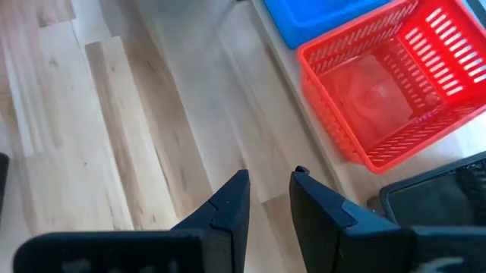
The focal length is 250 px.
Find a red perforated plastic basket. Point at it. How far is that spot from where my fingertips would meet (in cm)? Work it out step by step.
Where the fingertips would meet: pixel (271, 179), depth ≈ 10.9 cm
Red perforated plastic basket: pixel (395, 84), depth ≈ 26.0 cm
Forward = object depth - fingertip depth = 26.0 - 10.9 = 15.1 cm
Right of the fingertips ≈ 14.6 cm
Down from the fingertips ≈ -7.4 cm
Total distance = √(forward² + right² + down²) = √(15.1² + 14.6² + (-7.4)²) = 22.3 cm
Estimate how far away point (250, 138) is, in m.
0.28
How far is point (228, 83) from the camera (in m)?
0.29
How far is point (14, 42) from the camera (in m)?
0.28
